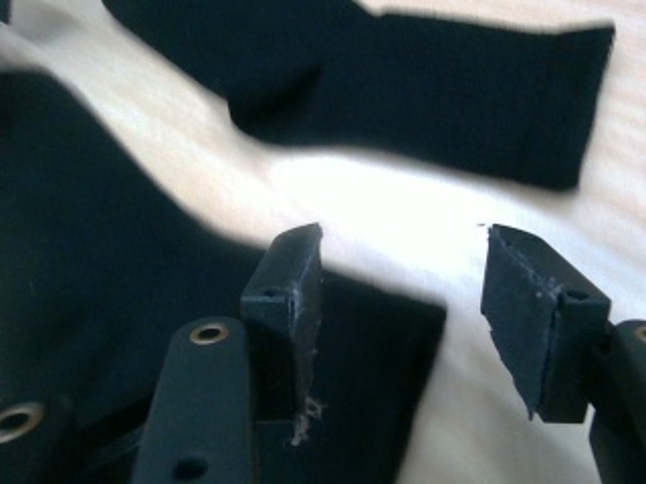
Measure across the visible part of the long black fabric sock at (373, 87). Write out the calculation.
Real span ≈ 18.1 cm
Edge pixels: (182, 68), (594, 109)
Span in the image = √((594 - 182)² + (109 - 68)²) = 414 px
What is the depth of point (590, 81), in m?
0.16
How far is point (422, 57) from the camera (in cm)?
17.9
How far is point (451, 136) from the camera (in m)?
0.16
